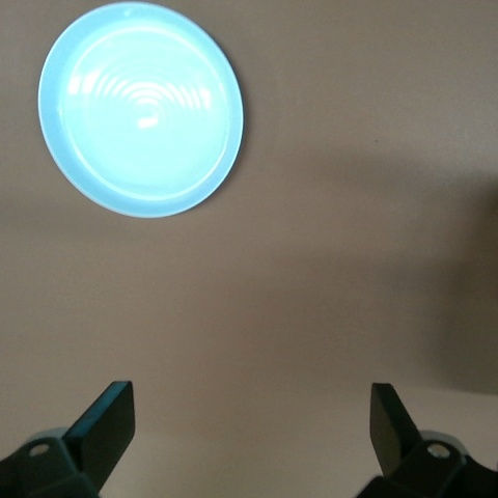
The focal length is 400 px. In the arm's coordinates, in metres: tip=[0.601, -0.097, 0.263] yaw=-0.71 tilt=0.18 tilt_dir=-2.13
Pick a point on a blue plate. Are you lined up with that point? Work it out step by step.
Blue plate: pixel (141, 108)
Going straight down, the gripper lands at: (260, 245)
Gap right in the image: about -0.108 m
Gap up in the image: about 0.138 m
Image right, in the arm's axes = (cos(yaw), sin(yaw)) = (cos(-0.71), sin(-0.71)) = (0.758, -0.652)
Image up, in the arm's axes = (-sin(yaw), cos(yaw)) = (0.652, 0.758)
Move = gap right * image right + gap up * image up = -0.108 * (0.758, -0.652) + 0.138 * (0.652, 0.758) = (0.008, 0.175) m
Goal = tip + move = (0.601, -0.097) + (0.008, 0.175) = (0.609, 0.078) m
Length of the move = sqrt(0.008^2 + 0.175^2) = 0.175 m
Lined up (within 0.02 m)? 0.175 >= 0.02, so no
